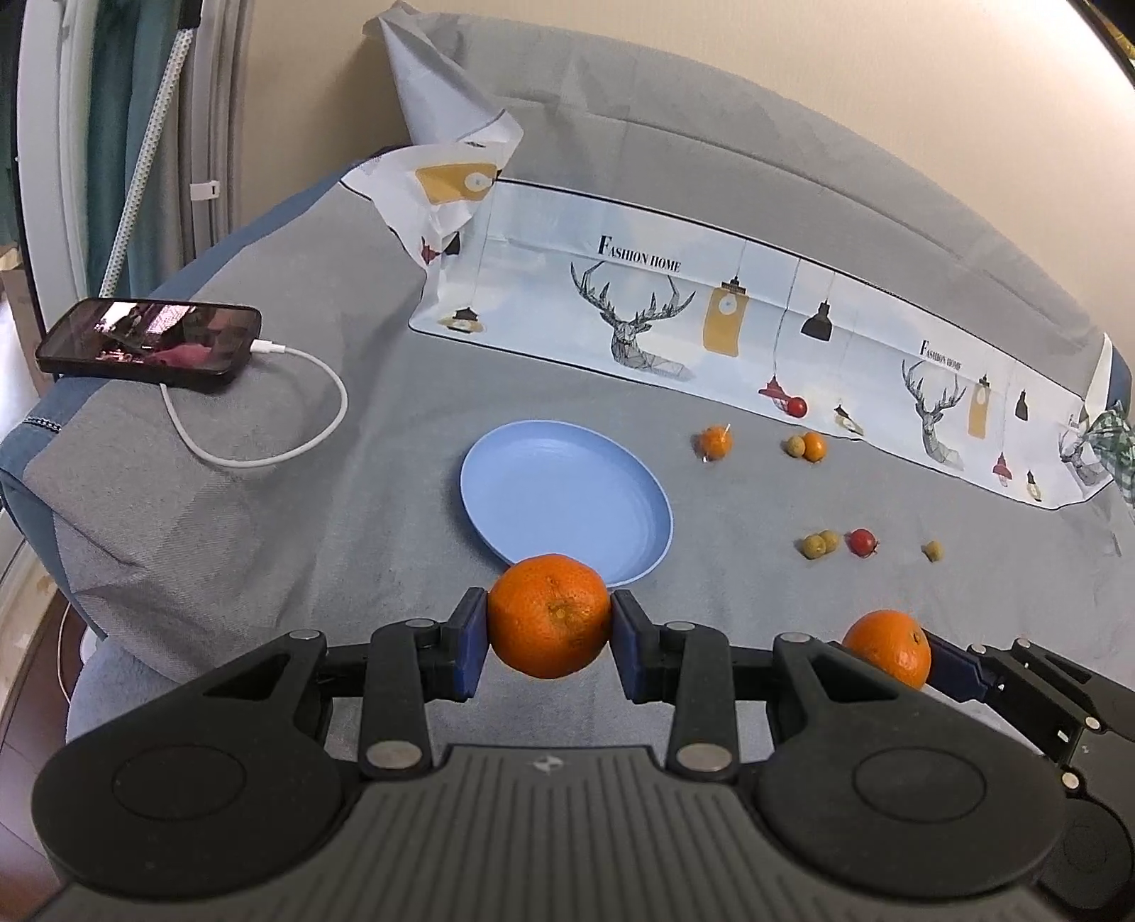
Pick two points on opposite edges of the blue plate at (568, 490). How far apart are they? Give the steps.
Physical span ≈ 19.5 cm
Edges: (460, 475), (673, 524)
Apparent span = sqrt((673 - 460)^2 + (524 - 475)^2) = 219 px
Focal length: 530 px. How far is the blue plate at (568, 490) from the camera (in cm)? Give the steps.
Distance from the camera = focal length * physical span / apparent span = 530 * 19.5 / 219 = 47.2 cm
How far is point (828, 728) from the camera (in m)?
0.061
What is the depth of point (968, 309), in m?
0.720
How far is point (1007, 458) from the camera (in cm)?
80.4
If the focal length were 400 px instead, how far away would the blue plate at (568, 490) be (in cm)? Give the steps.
Distance from the camera = focal length * physical span / apparent span = 400 * 19.5 / 219 = 35.6 cm
